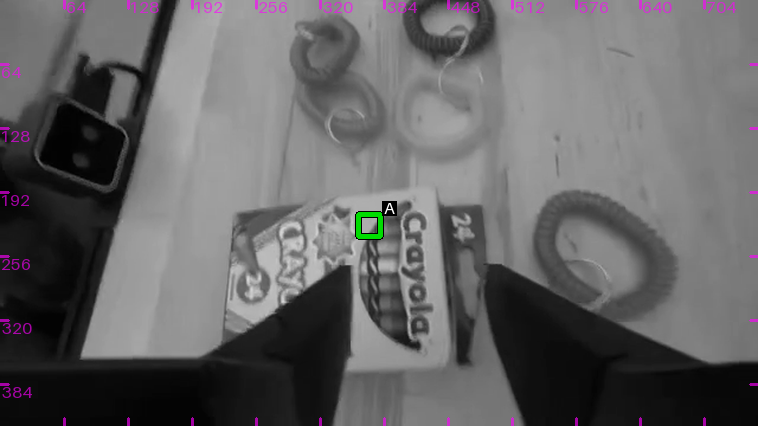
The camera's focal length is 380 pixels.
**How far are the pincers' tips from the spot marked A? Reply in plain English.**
Right now, the spot marked A is 6 cm from the gripper tips.

